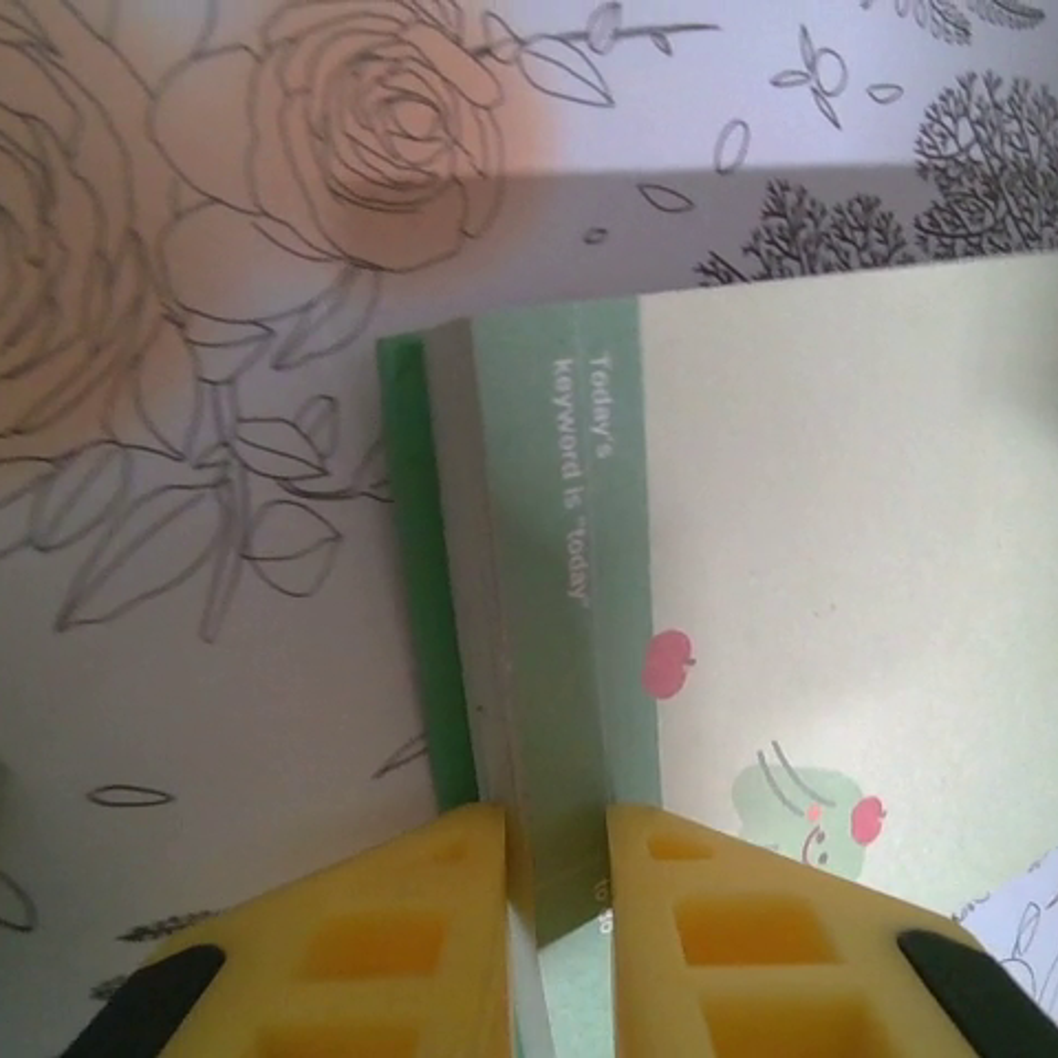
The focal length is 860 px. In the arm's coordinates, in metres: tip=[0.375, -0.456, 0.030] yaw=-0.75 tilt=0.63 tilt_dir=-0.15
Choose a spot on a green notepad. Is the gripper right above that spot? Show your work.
Green notepad: at (889, 574)
Spot straight below the gripper: (559, 844)
Gap right in the picture ≈ 0.045 m
Gap up in the picture ≈ 0.026 m
Picture right, in the arm's axes = (cos(yaw), sin(yaw)) = (cos(-0.75), sin(-0.75)) = (0.732, -0.682)
Picture up, in the arm's axes = (-sin(yaw), cos(yaw)) = (0.682, 0.732)
Move = gap right · picture right + gap up · picture up = 0.045 · (0.732, -0.682) + 0.026 · (0.682, 0.732) = (0.051, -0.012) m
Target = tip + move = (0.375, -0.456) + (0.051, -0.012) = (0.426, -0.468) m
Distance to move = √(0.051² + (-0.012)²) = 0.052 m
Lined up (within 0.02 m)? 0.052 ≥ 0.02, so no
